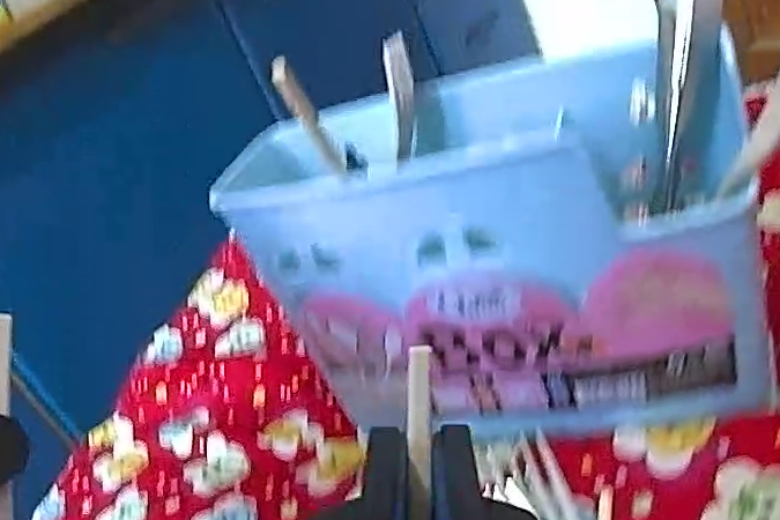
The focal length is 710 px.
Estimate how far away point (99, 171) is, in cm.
70.1
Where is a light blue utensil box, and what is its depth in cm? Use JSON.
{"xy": [567, 312], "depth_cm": 23.2}
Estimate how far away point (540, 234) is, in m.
0.216
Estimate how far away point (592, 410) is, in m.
0.261
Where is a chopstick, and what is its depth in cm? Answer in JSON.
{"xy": [606, 500], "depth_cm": 24.2}
